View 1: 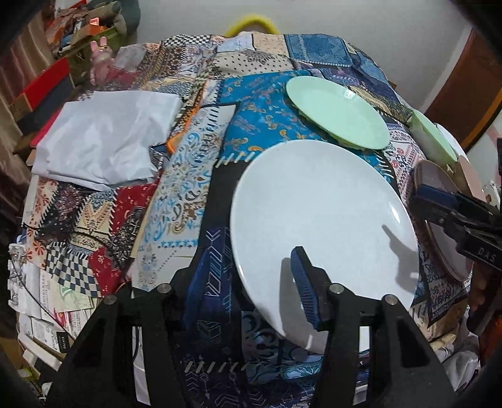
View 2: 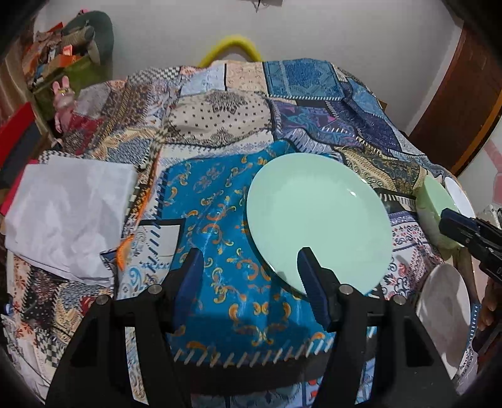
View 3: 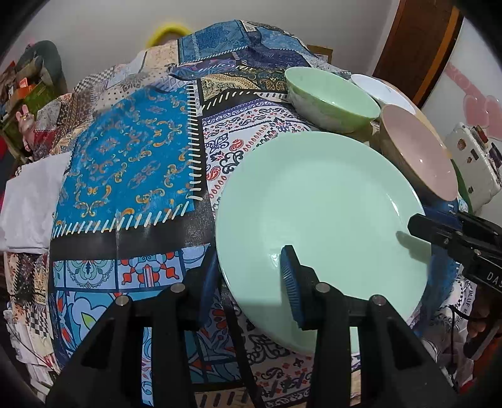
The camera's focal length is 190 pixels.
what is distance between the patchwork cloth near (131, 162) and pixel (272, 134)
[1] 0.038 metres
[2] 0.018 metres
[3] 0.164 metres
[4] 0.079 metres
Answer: [3] 0.164 metres
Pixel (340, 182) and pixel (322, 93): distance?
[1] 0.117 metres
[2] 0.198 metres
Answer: [2] 0.198 metres
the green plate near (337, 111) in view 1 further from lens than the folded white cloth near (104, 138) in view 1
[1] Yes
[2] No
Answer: [2] No
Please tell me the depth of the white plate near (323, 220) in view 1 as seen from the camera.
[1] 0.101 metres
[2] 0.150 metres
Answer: [2] 0.150 metres
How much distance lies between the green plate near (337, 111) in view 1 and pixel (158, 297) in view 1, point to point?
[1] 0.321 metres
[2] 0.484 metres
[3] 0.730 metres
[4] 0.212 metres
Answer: [1] 0.321 metres
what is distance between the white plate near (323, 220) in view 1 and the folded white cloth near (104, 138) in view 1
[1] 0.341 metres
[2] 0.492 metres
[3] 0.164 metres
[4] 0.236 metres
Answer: [2] 0.492 metres
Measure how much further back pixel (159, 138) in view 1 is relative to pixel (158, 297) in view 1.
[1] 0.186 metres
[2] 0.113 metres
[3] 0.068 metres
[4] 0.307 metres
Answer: [4] 0.307 metres
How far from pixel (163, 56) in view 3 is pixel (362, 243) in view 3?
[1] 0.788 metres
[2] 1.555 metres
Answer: [1] 0.788 metres
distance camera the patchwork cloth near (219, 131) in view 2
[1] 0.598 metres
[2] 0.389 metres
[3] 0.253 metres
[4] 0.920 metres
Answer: [2] 0.389 metres
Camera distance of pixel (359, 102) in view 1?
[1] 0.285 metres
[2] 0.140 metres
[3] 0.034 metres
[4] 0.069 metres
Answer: [1] 0.285 metres
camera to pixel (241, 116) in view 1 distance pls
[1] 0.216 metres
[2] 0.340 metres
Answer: [1] 0.216 metres
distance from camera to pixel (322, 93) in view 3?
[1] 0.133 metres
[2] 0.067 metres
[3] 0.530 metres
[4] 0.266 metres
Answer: [4] 0.266 metres
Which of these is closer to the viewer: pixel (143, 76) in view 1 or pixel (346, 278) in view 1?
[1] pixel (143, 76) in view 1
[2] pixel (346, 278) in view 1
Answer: [2] pixel (346, 278) in view 1
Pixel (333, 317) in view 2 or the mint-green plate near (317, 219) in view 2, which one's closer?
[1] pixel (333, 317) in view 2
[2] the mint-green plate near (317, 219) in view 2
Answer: [1] pixel (333, 317) in view 2
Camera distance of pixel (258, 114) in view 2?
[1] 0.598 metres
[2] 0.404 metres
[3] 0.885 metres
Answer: [2] 0.404 metres
